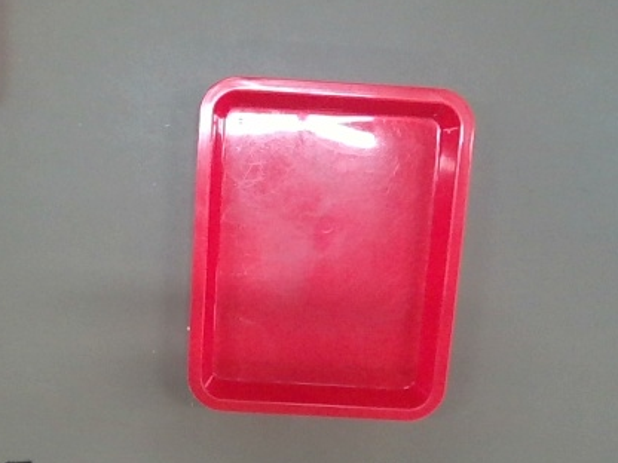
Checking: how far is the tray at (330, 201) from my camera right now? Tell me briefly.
Maybe 23.0 in.

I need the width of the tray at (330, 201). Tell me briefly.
Around 10.2 in, I'd say.

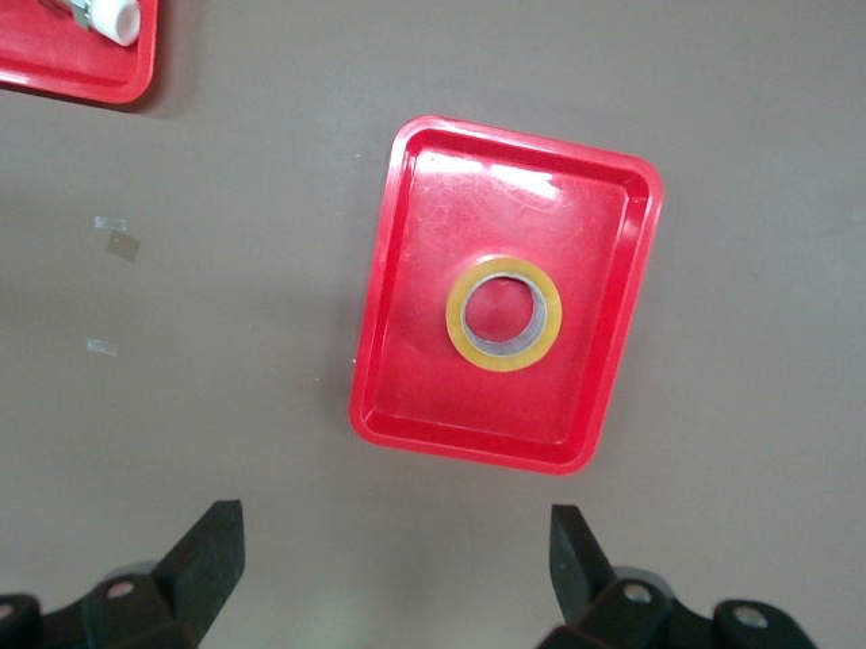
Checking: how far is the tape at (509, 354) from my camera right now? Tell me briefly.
Maybe 20.7 in.

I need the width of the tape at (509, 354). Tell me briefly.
Around 4.3 in, I'd say.

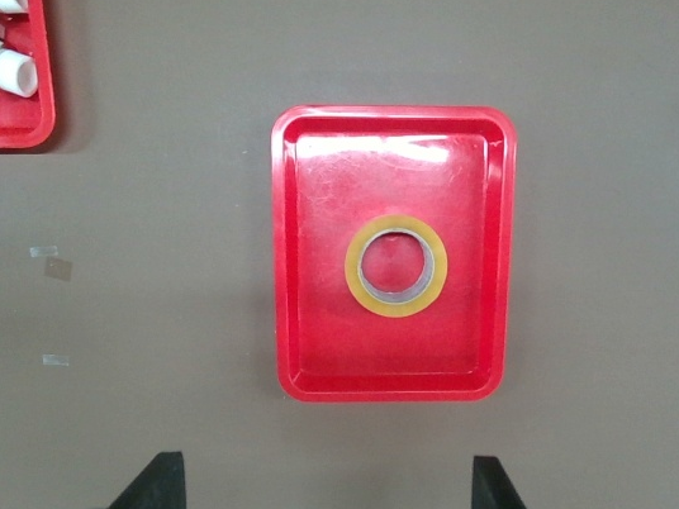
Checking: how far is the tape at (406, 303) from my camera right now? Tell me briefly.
Maybe 21.7 in.

